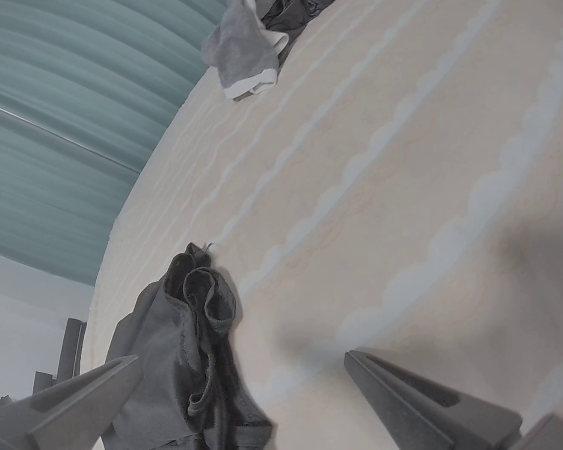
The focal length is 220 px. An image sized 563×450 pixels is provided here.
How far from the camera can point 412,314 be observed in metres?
0.090

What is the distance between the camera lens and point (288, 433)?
3.68 inches

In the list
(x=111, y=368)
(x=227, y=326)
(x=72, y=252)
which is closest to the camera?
(x=111, y=368)

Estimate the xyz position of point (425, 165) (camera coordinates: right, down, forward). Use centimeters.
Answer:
(8.0, -3.4, 11.4)

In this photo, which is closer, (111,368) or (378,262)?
(111,368)

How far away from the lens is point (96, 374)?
0.049 m

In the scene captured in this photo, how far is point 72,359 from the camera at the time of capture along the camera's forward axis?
1.275 metres

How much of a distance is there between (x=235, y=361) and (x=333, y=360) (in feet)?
0.241

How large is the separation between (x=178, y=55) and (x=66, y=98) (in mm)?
821

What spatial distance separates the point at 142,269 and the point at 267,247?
35.4 cm

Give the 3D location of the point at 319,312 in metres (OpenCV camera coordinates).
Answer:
(0.023, 0.048, 0.120)

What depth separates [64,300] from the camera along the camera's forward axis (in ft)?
5.099

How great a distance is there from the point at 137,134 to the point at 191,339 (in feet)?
5.646

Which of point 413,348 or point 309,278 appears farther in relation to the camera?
point 309,278

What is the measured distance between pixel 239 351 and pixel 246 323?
0.021m

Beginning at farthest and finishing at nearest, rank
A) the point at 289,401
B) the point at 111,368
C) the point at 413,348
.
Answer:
1. the point at 289,401
2. the point at 413,348
3. the point at 111,368

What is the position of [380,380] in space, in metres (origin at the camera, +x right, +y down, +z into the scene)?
(0.037, 0.053, 0.065)

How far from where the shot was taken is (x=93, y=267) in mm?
1823

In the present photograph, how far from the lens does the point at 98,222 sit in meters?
1.588

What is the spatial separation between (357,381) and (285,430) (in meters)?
0.059

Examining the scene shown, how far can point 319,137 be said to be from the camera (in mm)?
184

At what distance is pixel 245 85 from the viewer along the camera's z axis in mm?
325

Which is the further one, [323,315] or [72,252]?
[72,252]
